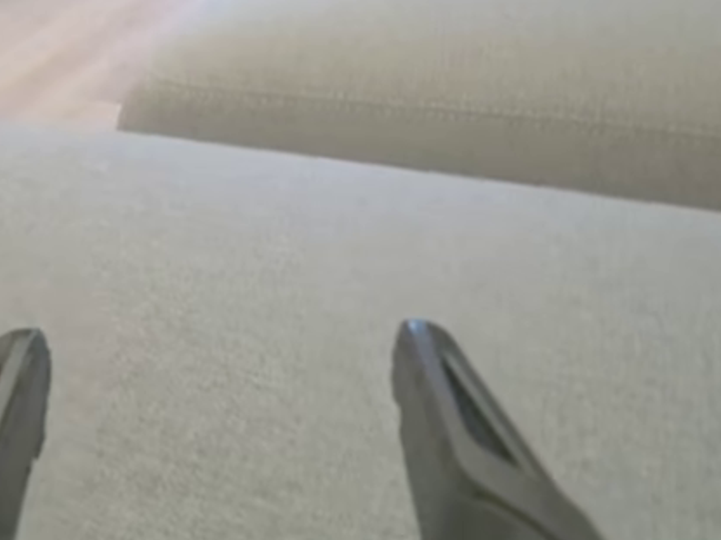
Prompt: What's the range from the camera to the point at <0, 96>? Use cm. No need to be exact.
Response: 143 cm

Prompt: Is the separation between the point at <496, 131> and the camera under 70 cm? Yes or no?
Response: yes

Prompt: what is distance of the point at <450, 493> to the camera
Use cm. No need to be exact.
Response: 9 cm

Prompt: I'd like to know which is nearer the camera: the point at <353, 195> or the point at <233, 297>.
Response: the point at <233, 297>

